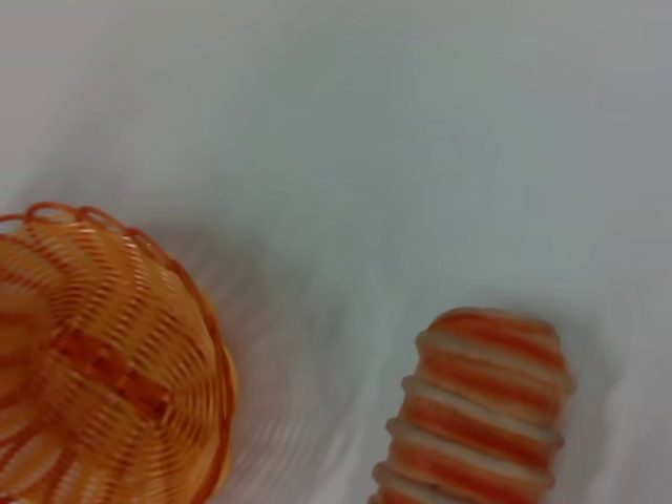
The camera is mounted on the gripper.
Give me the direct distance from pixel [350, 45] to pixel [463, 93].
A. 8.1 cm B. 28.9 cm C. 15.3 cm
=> A. 8.1 cm
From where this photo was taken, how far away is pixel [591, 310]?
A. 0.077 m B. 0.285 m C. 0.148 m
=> B. 0.285 m
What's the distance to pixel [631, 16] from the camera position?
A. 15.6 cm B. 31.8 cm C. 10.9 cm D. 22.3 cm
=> B. 31.8 cm
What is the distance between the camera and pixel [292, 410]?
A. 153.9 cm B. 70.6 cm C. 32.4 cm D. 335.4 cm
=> C. 32.4 cm
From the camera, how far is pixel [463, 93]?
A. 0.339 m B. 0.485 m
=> A. 0.339 m
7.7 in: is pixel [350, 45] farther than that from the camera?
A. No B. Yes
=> B. Yes
